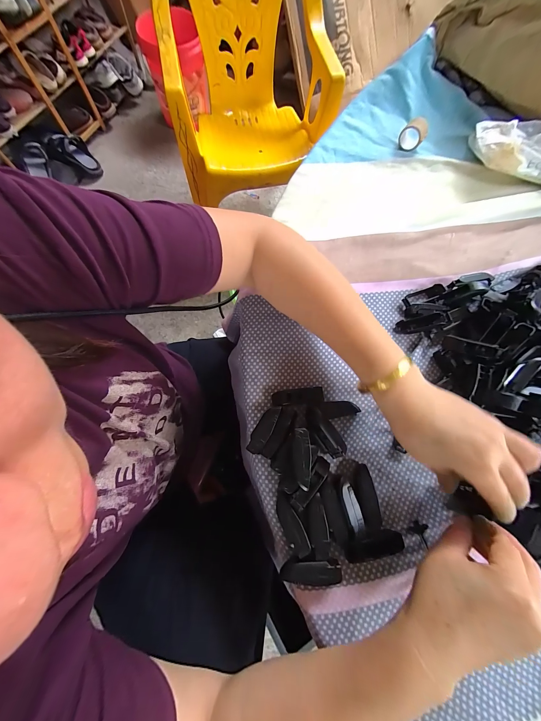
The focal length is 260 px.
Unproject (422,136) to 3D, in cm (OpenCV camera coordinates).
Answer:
(22.6, -33.6, 37.8)

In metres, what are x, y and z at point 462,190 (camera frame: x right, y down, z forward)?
(0.293, -0.263, 0.394)

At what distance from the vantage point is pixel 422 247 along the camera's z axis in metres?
0.344

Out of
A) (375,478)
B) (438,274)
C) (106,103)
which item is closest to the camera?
(375,478)

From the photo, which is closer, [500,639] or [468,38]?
[500,639]

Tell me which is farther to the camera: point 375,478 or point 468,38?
point 468,38

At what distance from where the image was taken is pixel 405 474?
0.926 ft

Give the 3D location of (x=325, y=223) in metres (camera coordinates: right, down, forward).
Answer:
(0.084, -0.214, 0.393)

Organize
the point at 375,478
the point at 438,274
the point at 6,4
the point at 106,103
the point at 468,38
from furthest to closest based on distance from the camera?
the point at 106,103, the point at 6,4, the point at 468,38, the point at 438,274, the point at 375,478

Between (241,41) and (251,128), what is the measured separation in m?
0.275

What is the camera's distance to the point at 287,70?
5.374 feet

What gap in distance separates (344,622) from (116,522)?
22.8 centimetres

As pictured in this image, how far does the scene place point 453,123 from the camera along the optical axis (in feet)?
1.368

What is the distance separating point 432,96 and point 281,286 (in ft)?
1.597

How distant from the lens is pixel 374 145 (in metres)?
0.402

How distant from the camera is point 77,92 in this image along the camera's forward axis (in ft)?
4.481

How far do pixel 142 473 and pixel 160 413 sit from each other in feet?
0.217

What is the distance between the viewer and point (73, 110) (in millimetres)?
1431

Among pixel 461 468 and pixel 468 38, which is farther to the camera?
pixel 468 38

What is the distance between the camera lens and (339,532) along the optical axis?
0.253 metres

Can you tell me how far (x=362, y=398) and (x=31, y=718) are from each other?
0.321m

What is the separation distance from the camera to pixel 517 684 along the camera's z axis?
248mm

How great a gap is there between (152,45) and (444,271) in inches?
71.39
